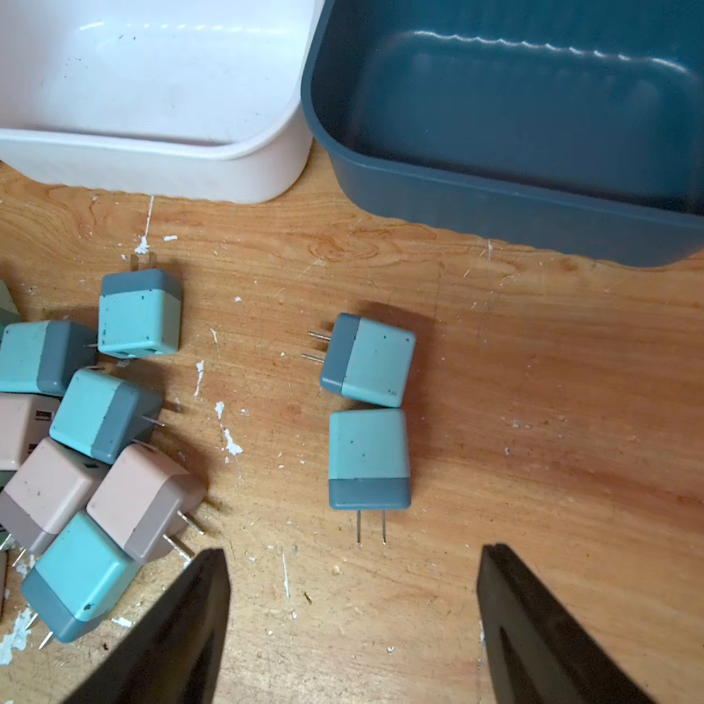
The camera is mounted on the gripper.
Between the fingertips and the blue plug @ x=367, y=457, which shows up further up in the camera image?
the blue plug @ x=367, y=457

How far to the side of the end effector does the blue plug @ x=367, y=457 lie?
right: 6mm

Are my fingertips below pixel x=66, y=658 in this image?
no

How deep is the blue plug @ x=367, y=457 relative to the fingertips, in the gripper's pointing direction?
93mm

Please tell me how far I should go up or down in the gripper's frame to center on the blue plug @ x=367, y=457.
down: 50mm

